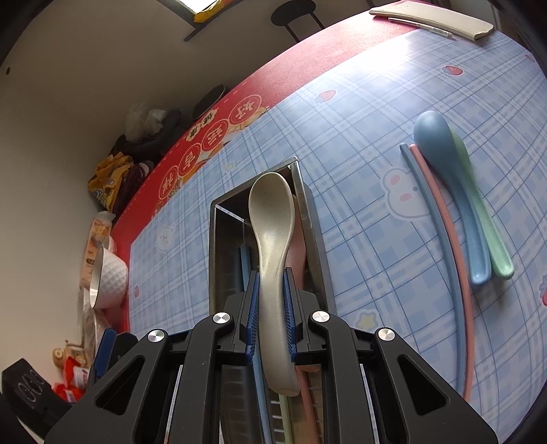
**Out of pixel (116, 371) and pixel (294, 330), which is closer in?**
pixel (116, 371)

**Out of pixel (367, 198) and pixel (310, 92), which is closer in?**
pixel (367, 198)

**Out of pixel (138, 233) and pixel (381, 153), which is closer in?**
pixel (381, 153)

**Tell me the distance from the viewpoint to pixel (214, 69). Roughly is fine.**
34 in

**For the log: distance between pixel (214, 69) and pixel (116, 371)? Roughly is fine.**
48 in

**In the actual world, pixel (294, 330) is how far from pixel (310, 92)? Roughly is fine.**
11 in

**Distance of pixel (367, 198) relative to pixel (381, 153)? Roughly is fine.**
2 in

